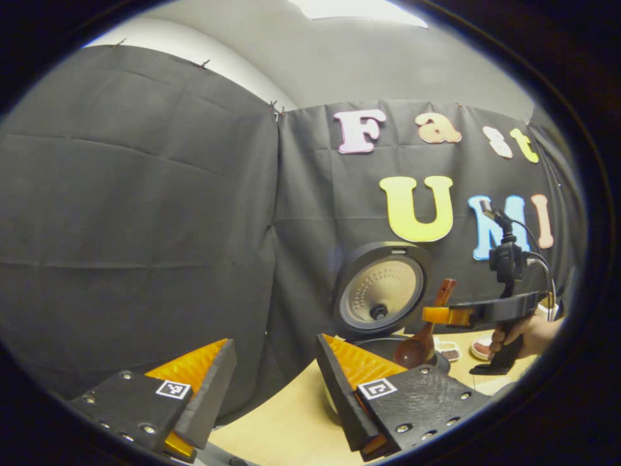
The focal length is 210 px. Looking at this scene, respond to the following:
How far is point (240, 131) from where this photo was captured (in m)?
0.910

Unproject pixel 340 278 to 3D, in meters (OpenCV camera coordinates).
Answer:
(0.062, 0.103, 0.402)

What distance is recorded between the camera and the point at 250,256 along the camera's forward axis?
88.7 centimetres

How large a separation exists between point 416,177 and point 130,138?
3.935 feet

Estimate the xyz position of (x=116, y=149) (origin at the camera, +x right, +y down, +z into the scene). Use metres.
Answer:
(-0.594, -0.315, 0.378)

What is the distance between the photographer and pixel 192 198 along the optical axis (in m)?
0.662

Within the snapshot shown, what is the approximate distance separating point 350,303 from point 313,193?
746 mm

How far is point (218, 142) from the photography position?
0.782 meters

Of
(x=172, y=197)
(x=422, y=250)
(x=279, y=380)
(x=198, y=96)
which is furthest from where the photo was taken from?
(x=279, y=380)

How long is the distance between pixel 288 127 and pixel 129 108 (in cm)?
98.1

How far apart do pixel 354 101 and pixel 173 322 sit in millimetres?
1647

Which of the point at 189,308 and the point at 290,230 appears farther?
the point at 290,230

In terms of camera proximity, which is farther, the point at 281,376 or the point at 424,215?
the point at 281,376

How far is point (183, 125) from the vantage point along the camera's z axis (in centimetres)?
61.3

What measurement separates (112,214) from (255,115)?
1018mm

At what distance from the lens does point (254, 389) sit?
2.535 feet

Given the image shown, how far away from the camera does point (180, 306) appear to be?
56.6 centimetres

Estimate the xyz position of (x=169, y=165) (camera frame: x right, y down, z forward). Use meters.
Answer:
(-0.492, -0.282, 0.572)

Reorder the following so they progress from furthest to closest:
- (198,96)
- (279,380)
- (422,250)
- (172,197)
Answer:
(279,380) → (198,96) → (172,197) → (422,250)

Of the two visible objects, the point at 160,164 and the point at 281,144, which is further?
the point at 281,144

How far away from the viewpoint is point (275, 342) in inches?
37.94

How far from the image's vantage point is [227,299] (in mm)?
745

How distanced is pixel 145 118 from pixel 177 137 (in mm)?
171
